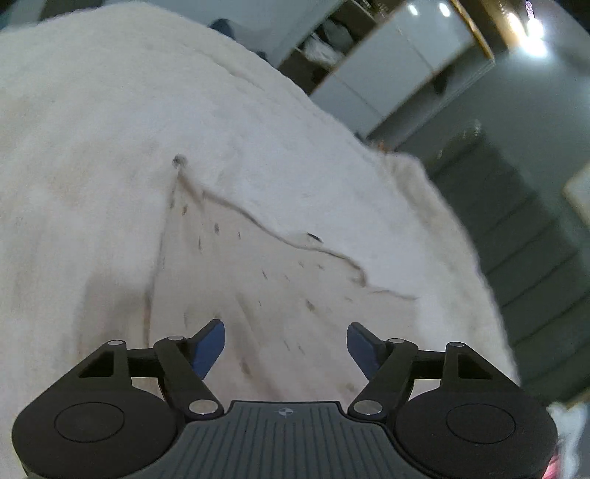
What margin of depth does the spot at pixel (486, 251) have over the spot at pixel (79, 269)? Tell me briefly.
Answer:
About 36.7 inches further away.
Between the spot at pixel (274, 329) and the spot at pixel (66, 340), what's closest to the camera? Tell me briefly.
Answer:
It looks like the spot at pixel (66, 340) is nearer.
Depth of the spot at pixel (235, 346) from the viewer? Tell me briefly.
Answer:
That's 10.3 inches.
How much further away from here is the spot at pixel (478, 342) than the spot at pixel (124, 369)? Tell me briefly.
Answer:
It's 26.9 inches deeper.
In the actual world, the spot at pixel (274, 329) is how far from the spot at pixel (79, 269)? Tell me briefly.
Answer:
That's roughly 8.6 inches.
Length of the straight line joining the spot at pixel (486, 251) and the spot at pixel (124, 369)? Tell me briefly.
Answer:
Somewhere around 58.3 inches.
How far do you reckon the spot at pixel (66, 340) is from the spot at pixel (235, 346)? Tell me briefly.
Answer:
Close to 6.3 inches.
